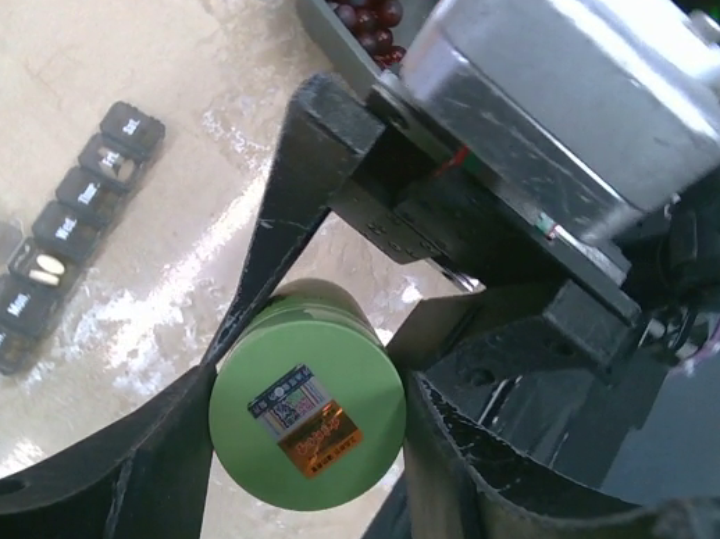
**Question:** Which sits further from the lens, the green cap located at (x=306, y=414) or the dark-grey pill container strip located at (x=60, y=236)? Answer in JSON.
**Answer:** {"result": "dark-grey pill container strip"}

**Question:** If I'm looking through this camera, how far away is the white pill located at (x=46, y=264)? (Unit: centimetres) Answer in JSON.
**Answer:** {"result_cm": 35.7}

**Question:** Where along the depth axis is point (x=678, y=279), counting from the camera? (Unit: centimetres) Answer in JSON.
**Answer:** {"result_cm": 41.5}

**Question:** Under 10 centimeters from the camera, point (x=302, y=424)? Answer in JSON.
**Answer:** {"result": false}

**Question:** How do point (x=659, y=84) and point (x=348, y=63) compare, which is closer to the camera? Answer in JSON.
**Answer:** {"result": "point (x=659, y=84)"}

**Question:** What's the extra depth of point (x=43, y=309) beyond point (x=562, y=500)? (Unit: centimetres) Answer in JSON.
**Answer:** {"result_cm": 27.5}

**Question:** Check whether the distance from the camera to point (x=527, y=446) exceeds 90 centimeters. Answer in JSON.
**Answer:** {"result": false}

